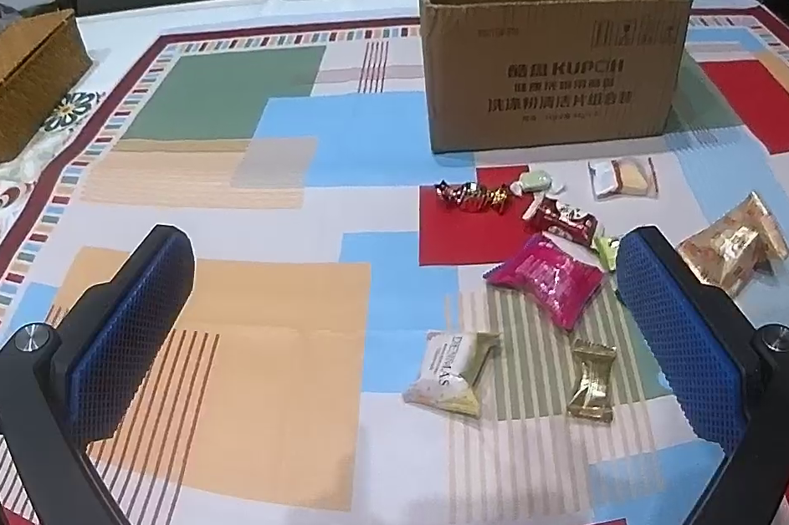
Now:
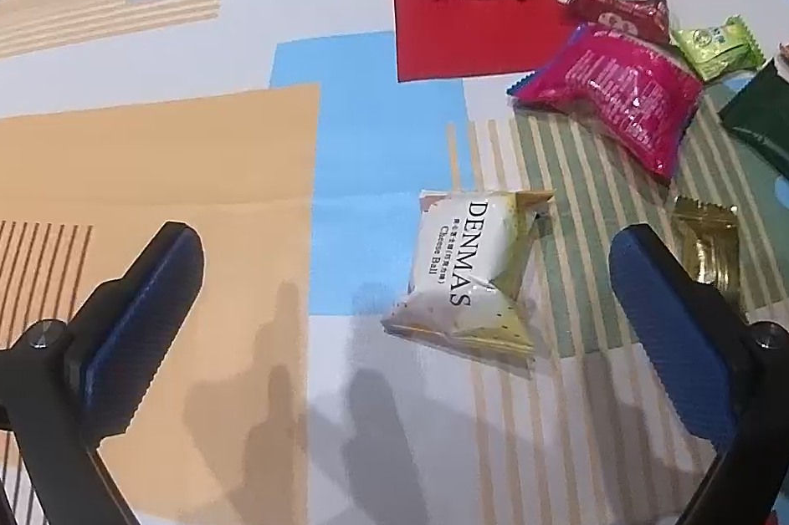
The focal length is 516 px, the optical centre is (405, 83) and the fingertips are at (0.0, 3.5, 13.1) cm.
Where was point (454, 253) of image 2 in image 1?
[442, 360]
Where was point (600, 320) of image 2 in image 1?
[522, 402]
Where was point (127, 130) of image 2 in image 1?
[239, 278]
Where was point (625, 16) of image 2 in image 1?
[564, 229]
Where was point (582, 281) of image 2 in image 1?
[514, 381]
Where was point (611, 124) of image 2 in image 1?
[539, 298]
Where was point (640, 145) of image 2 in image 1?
[554, 310]
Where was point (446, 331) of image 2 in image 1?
[436, 400]
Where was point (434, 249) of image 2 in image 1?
[432, 359]
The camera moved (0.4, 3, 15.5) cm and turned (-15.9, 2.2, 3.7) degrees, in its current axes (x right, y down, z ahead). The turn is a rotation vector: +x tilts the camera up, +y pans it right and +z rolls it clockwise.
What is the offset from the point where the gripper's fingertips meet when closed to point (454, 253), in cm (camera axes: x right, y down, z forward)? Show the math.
In image 1: (442, 360)
Lens distortion: too large to triangulate
Estimated depth ≈ 14.6 cm
Right of the camera ≈ 1.5 cm
Down from the camera ≈ 5.0 cm
Offset = (right, down, depth) - fingertips = (1.5, 5.0, 14.6) - (0.0, 3.5, 13.1) = (1.5, 1.5, 1.5) cm
Between the fingers? no
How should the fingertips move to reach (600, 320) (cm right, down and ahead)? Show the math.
In image 1: (522, 402)
Lens distortion: too large to triangulate
Estimated depth ≈ 15.0 cm
Right of the camera ≈ 6.5 cm
Down from the camera ≈ 7.9 cm
Offset = (right, down, depth) - fingertips = (6.5, 7.9, 15.0) - (0.0, 3.5, 13.1) = (6.5, 4.4, 1.9) cm
Between the fingers? no
